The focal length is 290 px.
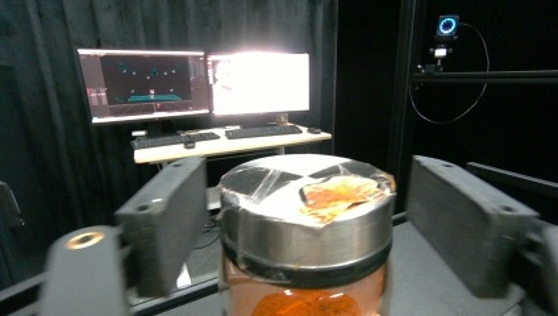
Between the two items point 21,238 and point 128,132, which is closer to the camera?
point 21,238

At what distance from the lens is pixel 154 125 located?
1.84 m

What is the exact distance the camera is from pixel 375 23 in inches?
49.65

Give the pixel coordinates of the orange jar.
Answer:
(305, 231)

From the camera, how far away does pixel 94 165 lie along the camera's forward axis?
6.044ft

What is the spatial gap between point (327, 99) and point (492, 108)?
1.35 m

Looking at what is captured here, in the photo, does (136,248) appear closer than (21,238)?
Yes

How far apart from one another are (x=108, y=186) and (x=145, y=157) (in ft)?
2.32

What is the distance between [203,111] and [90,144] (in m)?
0.74

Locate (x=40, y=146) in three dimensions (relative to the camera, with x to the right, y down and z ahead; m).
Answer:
(-1.409, -0.069, 1.672)

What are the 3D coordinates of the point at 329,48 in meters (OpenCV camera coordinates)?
(0.389, -0.848, 2.191)

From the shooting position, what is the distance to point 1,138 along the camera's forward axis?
1240 mm

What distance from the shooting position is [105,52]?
1568 millimetres

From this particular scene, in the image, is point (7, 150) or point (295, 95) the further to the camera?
point (295, 95)

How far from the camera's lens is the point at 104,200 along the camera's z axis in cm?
191.4

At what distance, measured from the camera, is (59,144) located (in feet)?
5.63

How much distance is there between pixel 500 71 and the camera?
0.94 m

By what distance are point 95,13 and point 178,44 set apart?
0.48 metres
